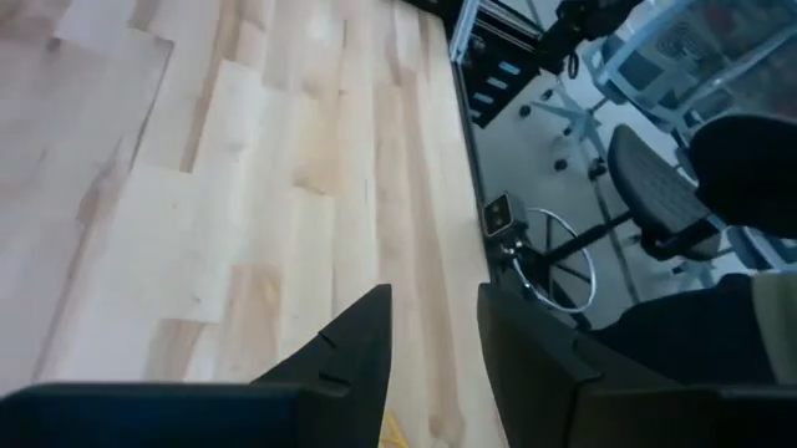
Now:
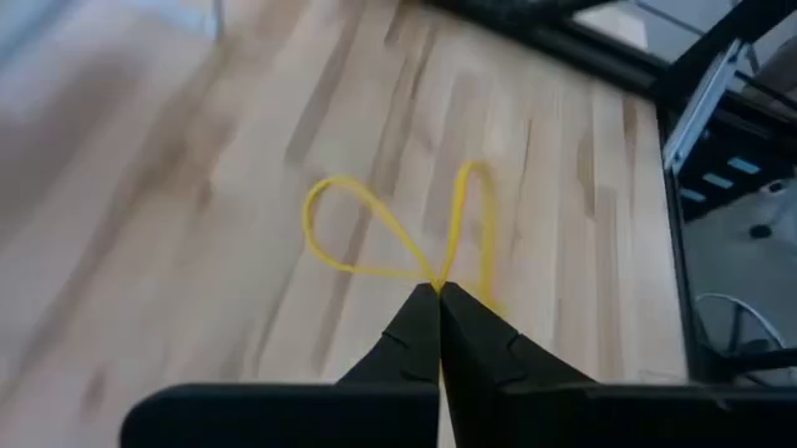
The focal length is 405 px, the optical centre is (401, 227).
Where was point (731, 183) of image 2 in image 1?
[506, 85]
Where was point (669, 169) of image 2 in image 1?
[454, 60]
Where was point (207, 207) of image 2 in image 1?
[58, 51]
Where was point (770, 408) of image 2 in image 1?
on the gripper
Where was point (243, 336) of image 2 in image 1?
[116, 145]
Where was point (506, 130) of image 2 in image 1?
[326, 23]
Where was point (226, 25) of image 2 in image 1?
out of view
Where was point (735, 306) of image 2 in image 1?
[546, 216]
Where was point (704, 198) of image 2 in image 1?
[491, 101]
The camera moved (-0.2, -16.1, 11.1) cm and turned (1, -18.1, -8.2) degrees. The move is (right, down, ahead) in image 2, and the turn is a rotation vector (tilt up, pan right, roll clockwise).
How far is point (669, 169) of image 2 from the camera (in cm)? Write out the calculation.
Same point in image 1: (454, 60)
Lens distortion: small
Corrected for the turn = (454, 60) rotated by (-1, 18.1, 8.2) degrees = (620, 71)
Parallax in y = 71 - 169 = -98 px
Pixels from centre = 71 - 227 = -156 px
Depth = (focal length · move down - pixels from centre · move ahead) / parallax = (405 · (-16.1) - (-156) · 11.1) / (-98) = (-6520.5 - (-1731.6)) / (-98) = -4788.9 / (-98) = 48.9 cm
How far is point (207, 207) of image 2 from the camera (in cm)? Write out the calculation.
Same point in image 1: (58, 51)
Lens distortion: small
Corrected for the turn = (58, 51) rotated by (-1, 18.1, 8.2) degrees = (259, 57)
Parallax in y = 57 - 207 = -150 px
Pixels from centre = 57 - 227 = -170 px
Depth = (focal length · move down - pixels from centre · move ahead) / parallax = (405 · (-16.1) - (-170) · 11.1) / (-150) = (-6520.5 - (-1887)) / (-150) = -4633.5 / (-150) = 30.9 cm
